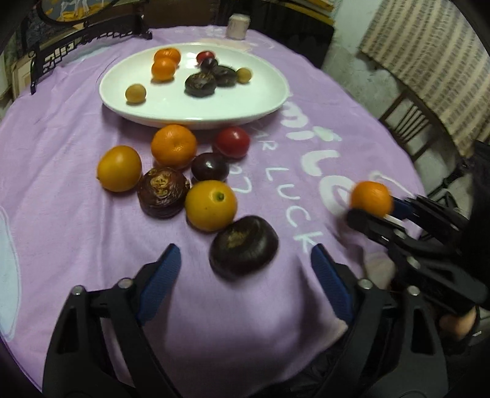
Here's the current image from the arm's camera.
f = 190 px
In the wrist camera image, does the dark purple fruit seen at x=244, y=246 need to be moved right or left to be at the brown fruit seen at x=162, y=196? left
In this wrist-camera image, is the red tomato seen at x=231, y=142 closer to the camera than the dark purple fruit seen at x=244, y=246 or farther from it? farther
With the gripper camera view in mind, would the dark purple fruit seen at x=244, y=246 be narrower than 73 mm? yes
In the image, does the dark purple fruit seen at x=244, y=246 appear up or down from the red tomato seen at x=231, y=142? down
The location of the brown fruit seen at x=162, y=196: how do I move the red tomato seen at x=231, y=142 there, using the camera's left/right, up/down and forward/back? 45 mm to the left, 46 mm down, 38 mm back
